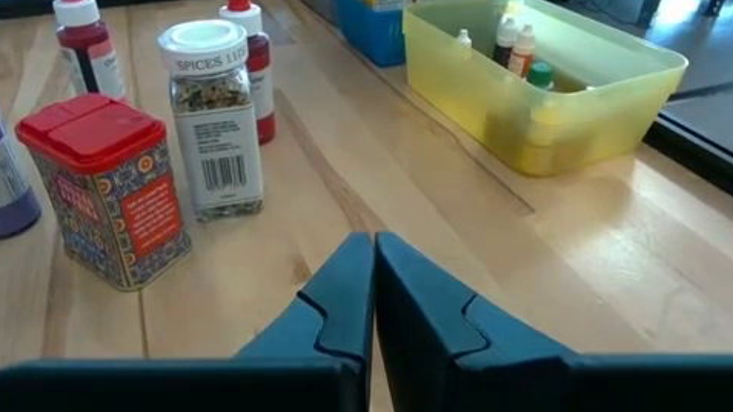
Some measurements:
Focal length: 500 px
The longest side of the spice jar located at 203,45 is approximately 11.2 centimeters.
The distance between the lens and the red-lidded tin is 22.2 centimeters.
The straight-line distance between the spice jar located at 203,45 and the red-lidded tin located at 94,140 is 6.8 centimeters.
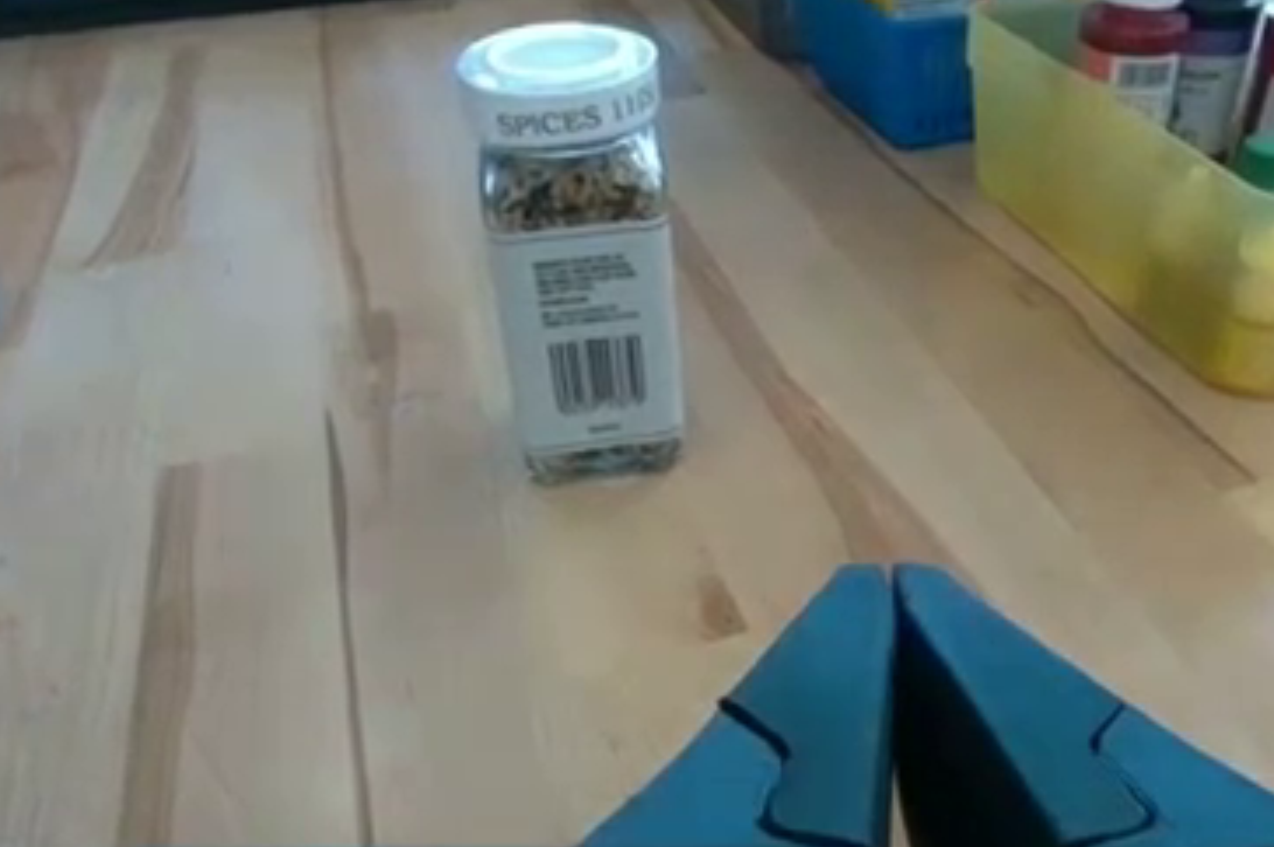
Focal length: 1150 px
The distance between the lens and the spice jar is 24.5 centimeters.
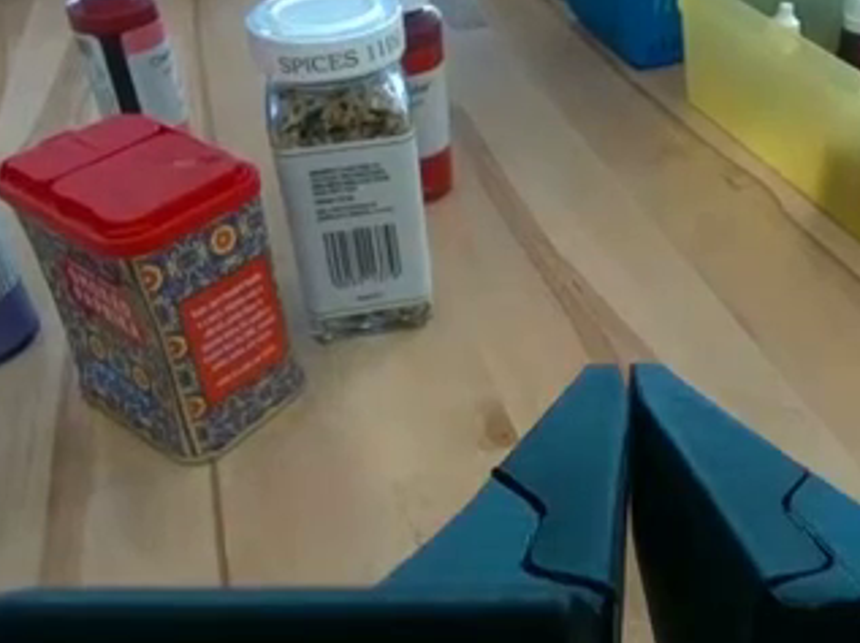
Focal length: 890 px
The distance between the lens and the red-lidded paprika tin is 22.3 centimeters.
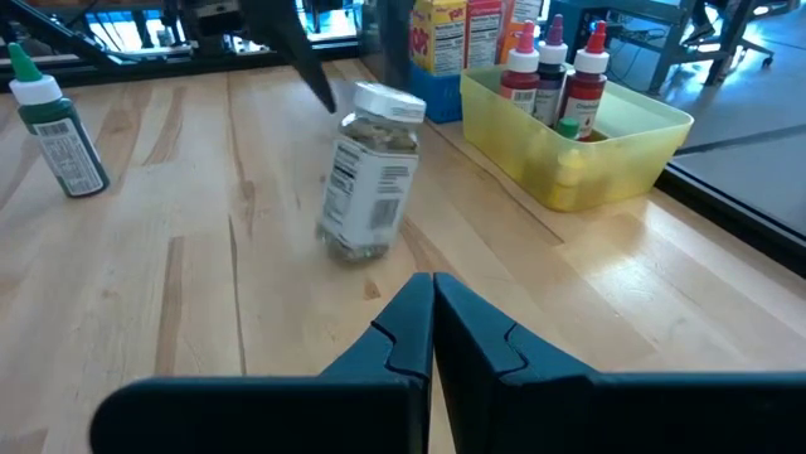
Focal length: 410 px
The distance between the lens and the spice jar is 25.3 centimeters.
